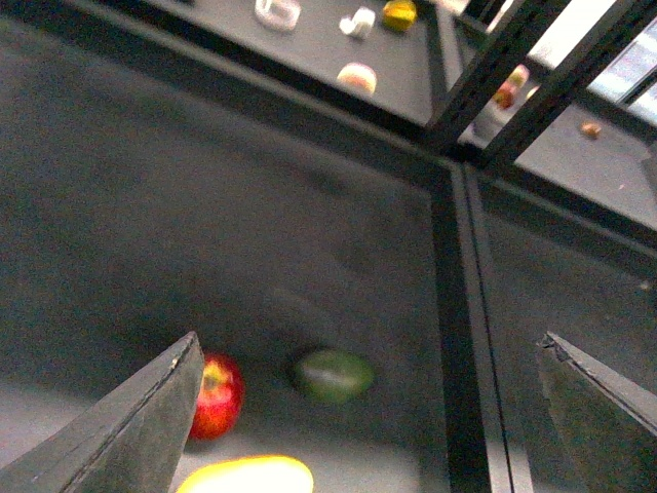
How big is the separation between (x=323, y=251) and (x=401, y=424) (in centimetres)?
24.7

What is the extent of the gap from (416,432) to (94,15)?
2.334 feet

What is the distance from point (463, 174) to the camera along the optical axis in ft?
2.414

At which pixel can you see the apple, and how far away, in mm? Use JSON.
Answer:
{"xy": [215, 396], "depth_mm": 354}

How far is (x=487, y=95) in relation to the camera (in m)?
0.659

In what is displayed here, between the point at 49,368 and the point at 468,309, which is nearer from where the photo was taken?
the point at 49,368

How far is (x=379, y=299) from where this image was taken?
1.873ft

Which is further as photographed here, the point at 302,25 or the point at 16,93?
the point at 302,25

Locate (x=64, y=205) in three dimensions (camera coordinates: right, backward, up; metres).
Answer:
(-0.311, -0.476, 0.054)

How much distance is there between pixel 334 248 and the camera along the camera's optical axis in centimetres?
59.1

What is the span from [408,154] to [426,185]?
0.234 ft

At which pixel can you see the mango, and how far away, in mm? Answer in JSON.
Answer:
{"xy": [247, 477], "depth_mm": 322}

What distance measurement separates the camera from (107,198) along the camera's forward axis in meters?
0.502

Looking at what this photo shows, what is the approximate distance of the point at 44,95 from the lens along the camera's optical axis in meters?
0.553

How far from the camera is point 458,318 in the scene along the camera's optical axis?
561mm

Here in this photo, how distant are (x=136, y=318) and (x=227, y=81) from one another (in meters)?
0.392

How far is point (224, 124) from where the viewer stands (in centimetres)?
64.5

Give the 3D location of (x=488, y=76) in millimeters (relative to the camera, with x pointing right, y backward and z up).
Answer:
(249, -634, 273)
